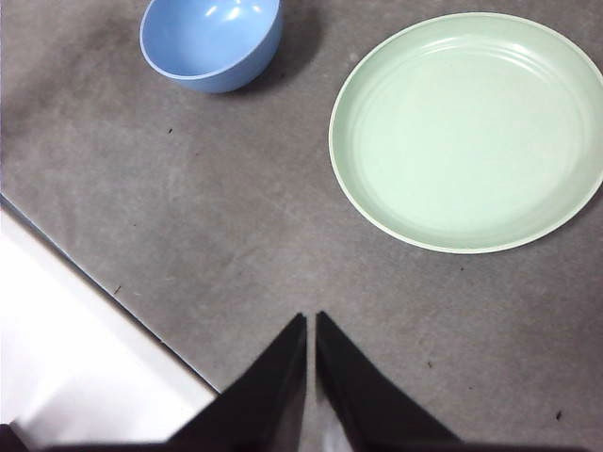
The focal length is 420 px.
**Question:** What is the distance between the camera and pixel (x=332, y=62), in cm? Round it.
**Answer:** about 39 centimetres

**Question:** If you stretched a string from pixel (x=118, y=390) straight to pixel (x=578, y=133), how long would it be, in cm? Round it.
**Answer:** about 41 centimetres

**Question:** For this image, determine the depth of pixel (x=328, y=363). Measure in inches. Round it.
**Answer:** about 4 inches

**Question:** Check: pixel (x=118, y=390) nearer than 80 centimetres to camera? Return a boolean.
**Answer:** true

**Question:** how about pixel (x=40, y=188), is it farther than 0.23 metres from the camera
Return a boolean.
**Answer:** true

